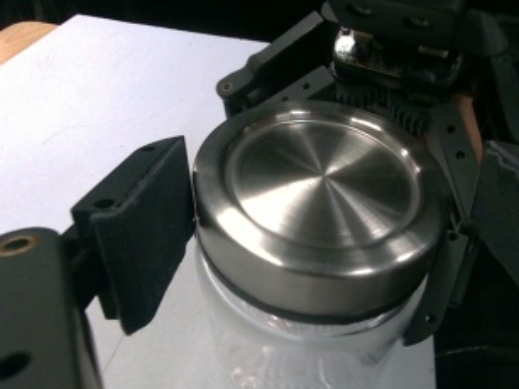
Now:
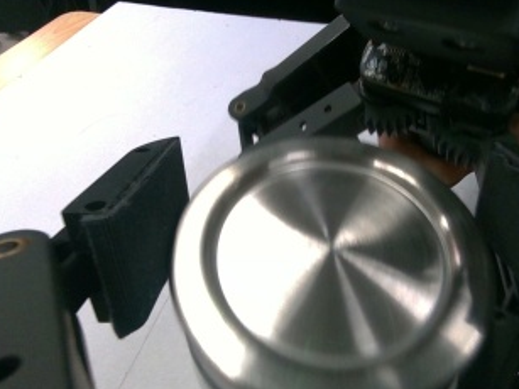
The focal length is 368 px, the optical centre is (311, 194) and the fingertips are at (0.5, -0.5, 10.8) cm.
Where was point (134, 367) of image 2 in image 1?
[111, 365]
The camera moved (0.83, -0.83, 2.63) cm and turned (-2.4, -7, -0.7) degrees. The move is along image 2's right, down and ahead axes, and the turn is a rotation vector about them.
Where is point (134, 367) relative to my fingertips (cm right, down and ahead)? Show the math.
In image 1: (111, 365)
Lens distortion: small
With the camera's turn undone = (111, 365) rotated by (2.4, 7, 0.7) degrees = (167, 336)
Disparity in x = 167 - 134 = 33 px
Pixels from centre = 167 - 311 = -144 px
Depth = (focal length * move right - pixels from centre * move ahead) / disparity = (368 * 0.83 - (-144) * 2.63) / 33 = (305.44 - (-378.72)) / 33 = 684.16 / 33 = 20.7 cm
Right of the camera ≈ -10.1 cm
Down from the camera ≈ 9.8 cm
From the fingertips = (right, down, depth) - fingertips = (-10.1, 9.8, 20.7) - (0.5, -0.5, 10.8) = (-10.6, 10.3, 9.9) cm
Is that point where the fingertips would close? no
